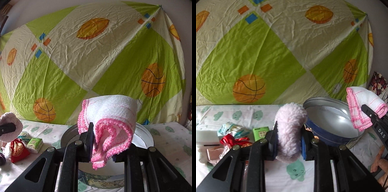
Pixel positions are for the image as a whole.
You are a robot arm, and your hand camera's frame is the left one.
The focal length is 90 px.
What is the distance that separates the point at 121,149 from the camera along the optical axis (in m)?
0.063

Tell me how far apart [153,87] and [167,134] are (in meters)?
0.228

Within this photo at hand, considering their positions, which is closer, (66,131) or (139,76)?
(66,131)

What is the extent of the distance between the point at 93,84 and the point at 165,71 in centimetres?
35.6

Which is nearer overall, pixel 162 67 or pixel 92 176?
pixel 92 176

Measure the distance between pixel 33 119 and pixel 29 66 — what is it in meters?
0.310

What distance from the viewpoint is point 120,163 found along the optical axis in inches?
7.13

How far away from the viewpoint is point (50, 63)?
14.32 inches

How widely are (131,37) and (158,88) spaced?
26.9cm

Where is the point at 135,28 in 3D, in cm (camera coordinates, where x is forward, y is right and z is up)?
(31.2, 18.0, 32.4)

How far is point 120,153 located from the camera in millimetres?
66

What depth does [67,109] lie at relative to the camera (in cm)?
41.9

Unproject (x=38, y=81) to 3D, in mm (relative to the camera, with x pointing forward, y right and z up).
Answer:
(382, -286, 78)

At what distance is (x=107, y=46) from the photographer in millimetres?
342

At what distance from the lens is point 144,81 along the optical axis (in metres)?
0.365

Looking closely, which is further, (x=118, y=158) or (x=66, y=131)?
(x=66, y=131)

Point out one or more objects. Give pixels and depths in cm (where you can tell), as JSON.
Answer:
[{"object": "green tissue pack", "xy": [34, 144], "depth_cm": 22.7}, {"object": "red pouch", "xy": [18, 149]}, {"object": "tin", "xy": [145, 133], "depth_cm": 24.9}]

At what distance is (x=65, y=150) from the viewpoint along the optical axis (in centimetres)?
6.3
